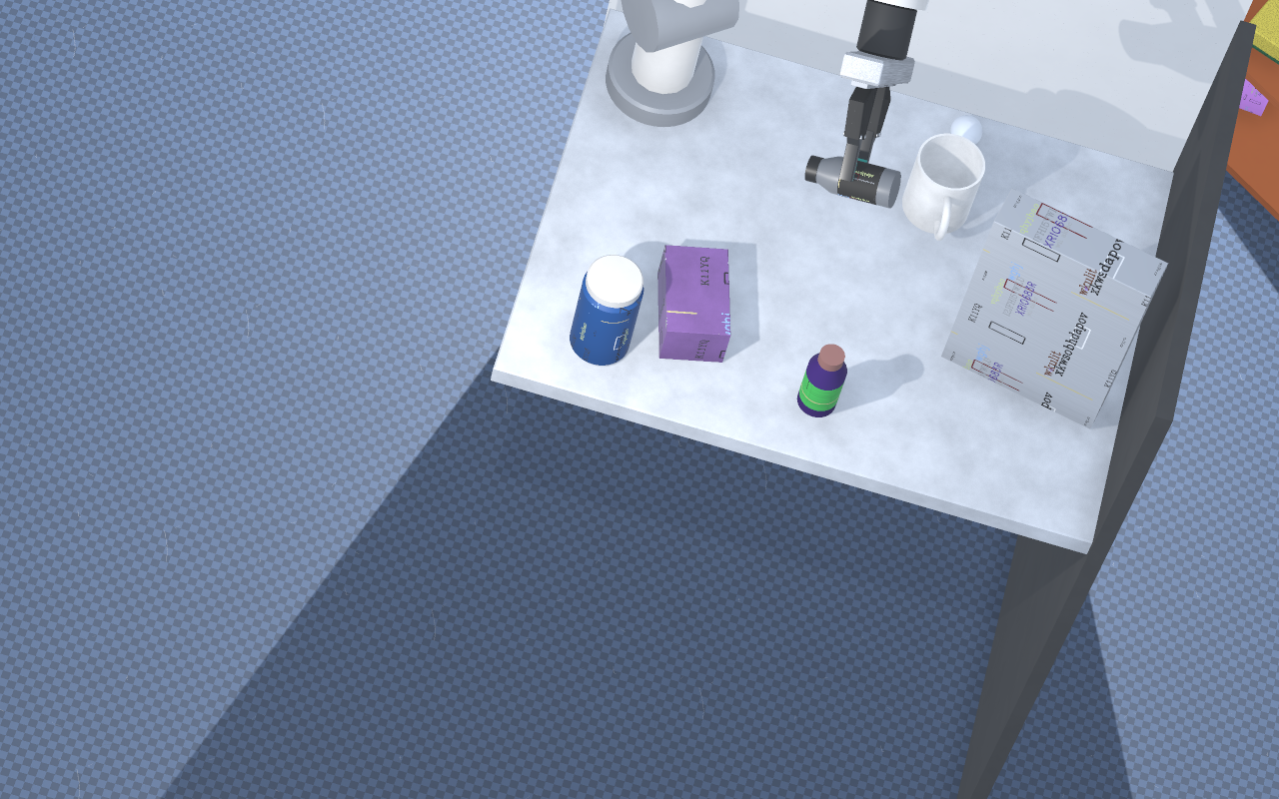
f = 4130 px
Q: what depth is the jar @ <607, 310> at
Roughly is fine.
A: 16 feet
Q: what depth is pixel <696, 270> at
Roughly is fine.
A: 16 feet
Q: what depth is the bottle @ <863, 182> at
Roughly is fine.
A: 15 feet
